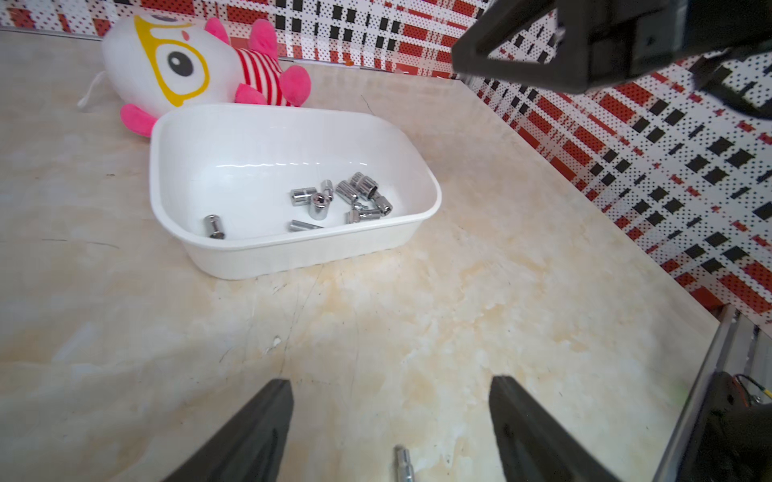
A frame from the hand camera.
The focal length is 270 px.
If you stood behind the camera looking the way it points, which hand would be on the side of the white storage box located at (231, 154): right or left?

left

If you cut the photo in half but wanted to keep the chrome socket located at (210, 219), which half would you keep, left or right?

left

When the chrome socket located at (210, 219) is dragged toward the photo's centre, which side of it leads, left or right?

right

